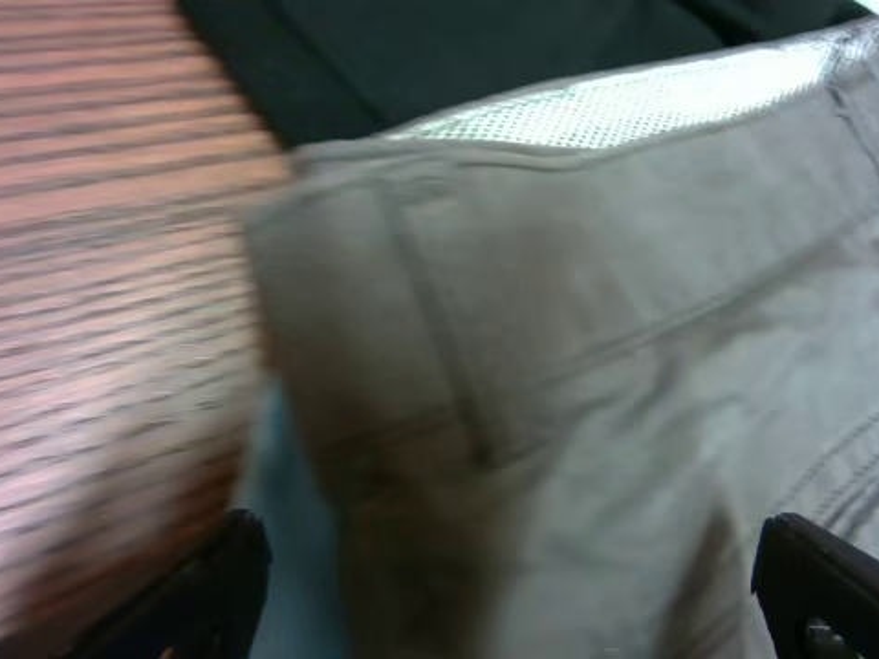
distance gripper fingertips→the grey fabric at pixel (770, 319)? 2.8 inches
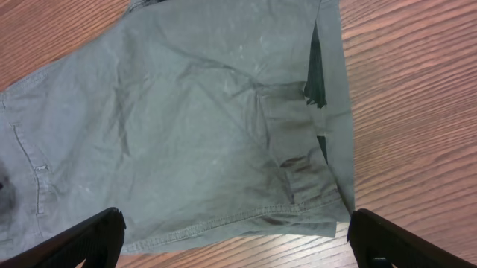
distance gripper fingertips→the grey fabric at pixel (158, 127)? 9.5 inches
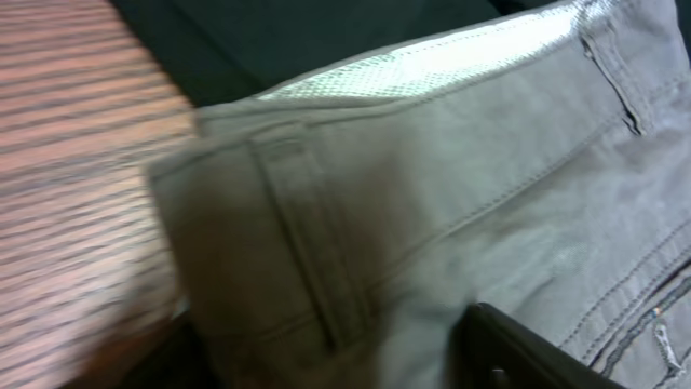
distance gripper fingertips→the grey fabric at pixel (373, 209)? 1.3 inches
